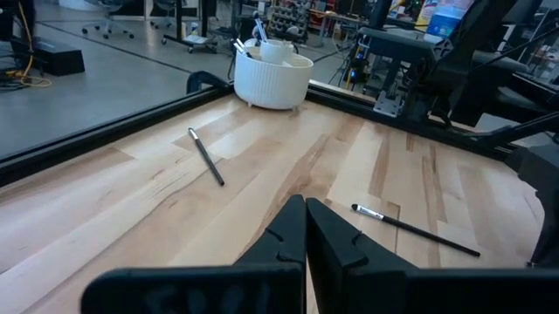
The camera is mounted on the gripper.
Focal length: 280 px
- Tell me which of point (530,80) and point (91,132) sits nearer to the lens.
- point (91,132)
- What's farther from the viewpoint: point (59,72) or point (257,129)?
- It would be point (59,72).
- the camera and point (229,177) less than 700 millimeters apart?
- yes
- Please report the distance between the lens and point (290,139). Answer in millimeters.
- Approximately 459 millimeters.
- Depth to point (501,71), please. Answer in millimeters.
- Depth: 753 millimeters.
- Can you measure point (91,132) to point (257,129) (millimeters)?
- Looks like 229 millimeters.
